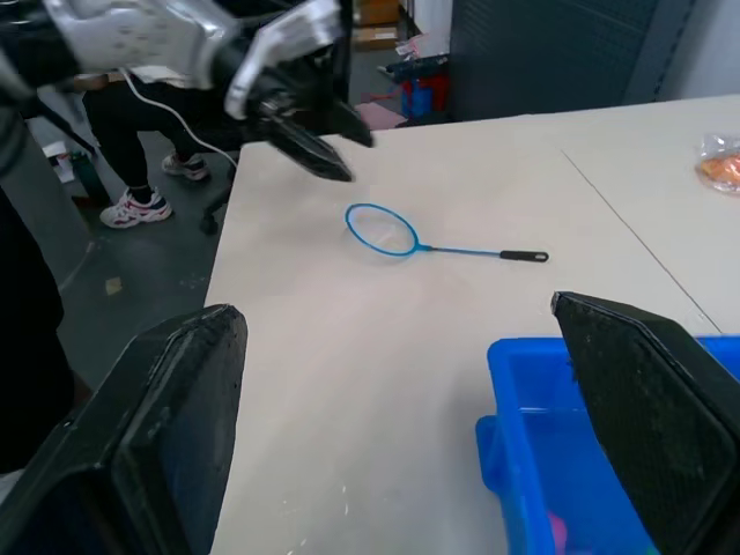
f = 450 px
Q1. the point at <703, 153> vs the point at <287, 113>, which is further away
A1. The point at <703, 153>

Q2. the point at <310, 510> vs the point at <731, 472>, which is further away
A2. The point at <310, 510>

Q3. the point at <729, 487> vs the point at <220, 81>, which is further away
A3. The point at <220, 81>

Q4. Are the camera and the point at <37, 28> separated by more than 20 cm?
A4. Yep

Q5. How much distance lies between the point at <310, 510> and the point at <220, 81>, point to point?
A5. 29.3 cm

